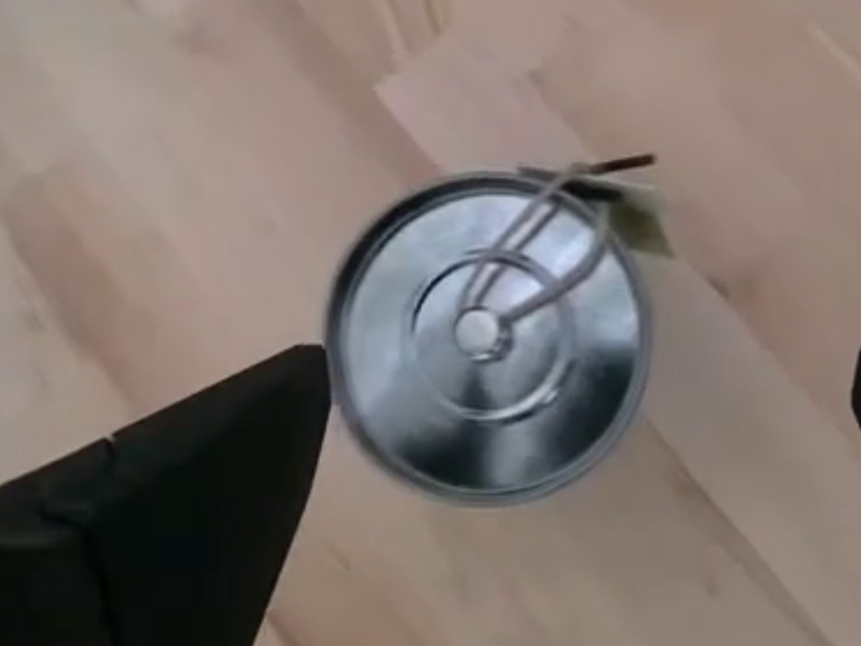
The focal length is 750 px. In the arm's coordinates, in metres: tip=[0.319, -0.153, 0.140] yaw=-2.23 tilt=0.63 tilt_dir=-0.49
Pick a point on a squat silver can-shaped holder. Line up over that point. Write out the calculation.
Squat silver can-shaped holder: at (487, 320)
Going straight down, the gripper lands at: (612, 413)
Error right in the image ≈ -0.026 m
Error up in the image ≈ 0.020 m
Image right, in the arm's axes = (cos(yaw), sin(yaw)) = (cos(-2.23), sin(-2.23)) = (-0.612, -0.790)
Image up, in the arm's axes = (-sin(yaw), cos(yaw)) = (0.790, -0.612)
Move = error right * image right + error up * image up = -0.026 * (-0.612, -0.790) + 0.020 * (0.790, -0.612) = (0.032, 0.008) m
Target = tip + move = (0.319, -0.153) + (0.032, 0.008) = (0.351, -0.145) m
Length of the move = sqrt(0.032^2 + 0.008^2) = 0.033 m
Lined up to begin with (within 0.02 m)? 0.033 >= 0.02, so no
